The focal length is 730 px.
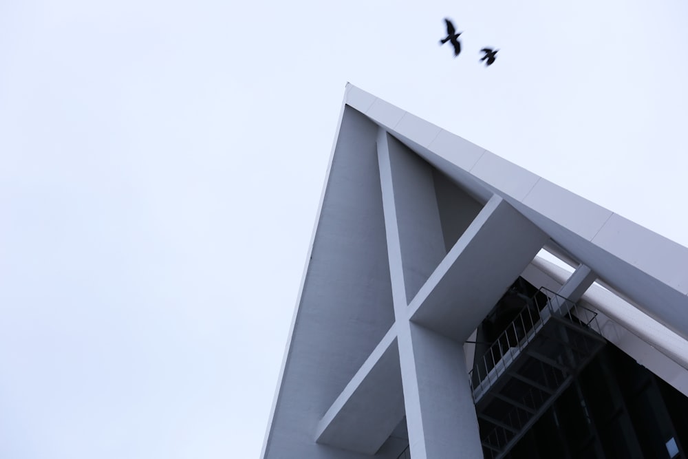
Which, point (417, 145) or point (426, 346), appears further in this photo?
point (417, 145)

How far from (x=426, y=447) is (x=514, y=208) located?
3.74 m

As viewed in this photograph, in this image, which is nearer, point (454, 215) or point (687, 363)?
point (687, 363)

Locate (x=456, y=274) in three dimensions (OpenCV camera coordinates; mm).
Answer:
(1786, 721, 11664)

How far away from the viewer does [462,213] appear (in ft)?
54.0

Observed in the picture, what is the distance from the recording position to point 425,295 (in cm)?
1184

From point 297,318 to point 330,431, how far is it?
2437 millimetres

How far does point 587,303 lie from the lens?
14.6 meters

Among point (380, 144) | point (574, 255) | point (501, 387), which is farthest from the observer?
point (380, 144)

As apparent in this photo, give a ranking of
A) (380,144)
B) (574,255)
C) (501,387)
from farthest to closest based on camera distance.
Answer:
(380,144) → (501,387) → (574,255)

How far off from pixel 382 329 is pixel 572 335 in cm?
375

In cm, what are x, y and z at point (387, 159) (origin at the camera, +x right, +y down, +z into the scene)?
(91, -148, 1553)

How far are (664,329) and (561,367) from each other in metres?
3.48

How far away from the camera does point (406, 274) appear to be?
12.9m

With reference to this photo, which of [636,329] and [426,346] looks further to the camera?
[636,329]

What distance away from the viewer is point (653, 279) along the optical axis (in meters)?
7.24

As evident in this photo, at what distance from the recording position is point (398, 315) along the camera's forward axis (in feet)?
40.3

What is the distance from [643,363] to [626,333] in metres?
0.76

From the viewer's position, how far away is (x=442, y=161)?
1300 centimetres

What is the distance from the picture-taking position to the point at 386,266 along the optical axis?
16.0 metres

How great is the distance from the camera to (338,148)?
1655 cm

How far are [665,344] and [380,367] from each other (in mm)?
5397

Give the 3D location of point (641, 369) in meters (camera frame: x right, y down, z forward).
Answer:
(5.79, 2.72, 14.30)
